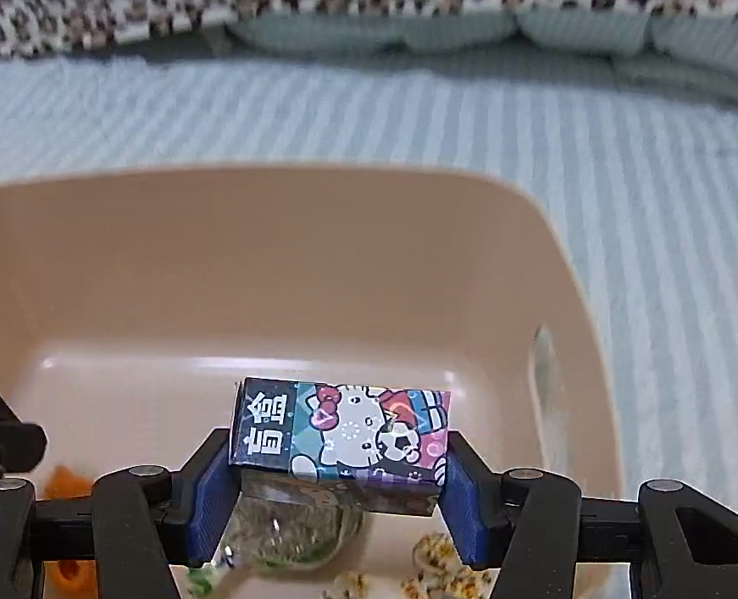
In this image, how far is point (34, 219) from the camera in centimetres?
28.8

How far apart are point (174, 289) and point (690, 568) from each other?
0.287m

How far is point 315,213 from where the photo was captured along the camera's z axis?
28.5 centimetres

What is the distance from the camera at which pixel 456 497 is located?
0.365ft

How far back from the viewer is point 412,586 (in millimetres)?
231

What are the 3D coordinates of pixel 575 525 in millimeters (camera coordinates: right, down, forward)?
(29, 31, 80)

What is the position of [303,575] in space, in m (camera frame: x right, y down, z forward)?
(-0.026, 0.115, 0.246)

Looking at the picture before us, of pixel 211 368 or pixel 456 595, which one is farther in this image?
pixel 211 368

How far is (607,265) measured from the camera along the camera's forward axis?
388 mm

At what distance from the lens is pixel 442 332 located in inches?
12.51

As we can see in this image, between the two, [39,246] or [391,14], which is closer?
[39,246]

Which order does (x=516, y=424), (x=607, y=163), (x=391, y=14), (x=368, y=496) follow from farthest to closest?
(x=391, y=14), (x=607, y=163), (x=516, y=424), (x=368, y=496)

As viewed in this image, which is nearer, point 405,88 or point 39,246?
point 39,246

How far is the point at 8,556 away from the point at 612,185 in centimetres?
46.4

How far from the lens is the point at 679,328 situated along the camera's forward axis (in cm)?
34.9

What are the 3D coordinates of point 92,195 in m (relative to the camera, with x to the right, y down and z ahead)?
(-0.132, -0.050, 0.281)

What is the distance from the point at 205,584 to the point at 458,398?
0.504 ft

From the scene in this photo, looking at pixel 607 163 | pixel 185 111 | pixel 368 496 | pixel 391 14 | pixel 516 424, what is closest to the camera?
pixel 368 496

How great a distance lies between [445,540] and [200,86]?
47.9 centimetres

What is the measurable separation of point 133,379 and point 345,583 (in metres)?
0.167

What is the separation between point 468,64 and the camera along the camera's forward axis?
607mm

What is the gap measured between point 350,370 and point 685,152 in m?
0.368

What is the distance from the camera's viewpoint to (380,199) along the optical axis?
10.99 inches
